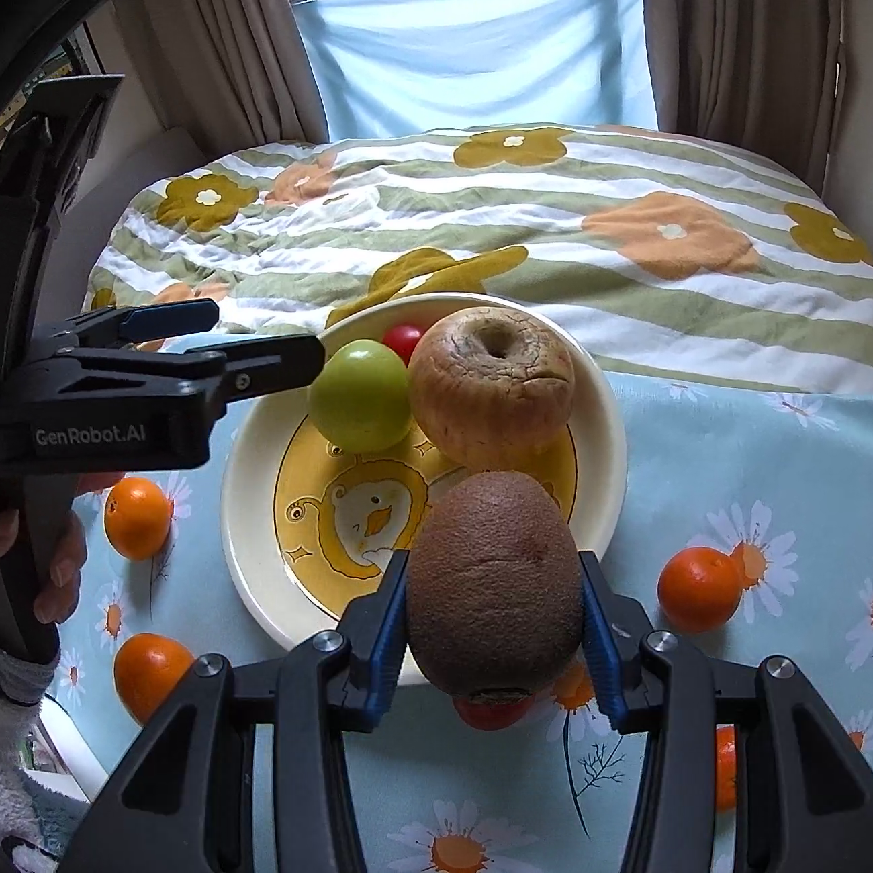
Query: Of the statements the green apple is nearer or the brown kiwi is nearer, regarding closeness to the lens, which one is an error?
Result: the green apple is nearer
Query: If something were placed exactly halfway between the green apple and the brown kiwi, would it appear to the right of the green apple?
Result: yes
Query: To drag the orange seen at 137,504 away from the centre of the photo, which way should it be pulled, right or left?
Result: left
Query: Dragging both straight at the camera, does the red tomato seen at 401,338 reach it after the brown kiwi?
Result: yes
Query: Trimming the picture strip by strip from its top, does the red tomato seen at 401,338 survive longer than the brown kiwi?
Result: no
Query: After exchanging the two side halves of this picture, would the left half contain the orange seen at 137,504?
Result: no
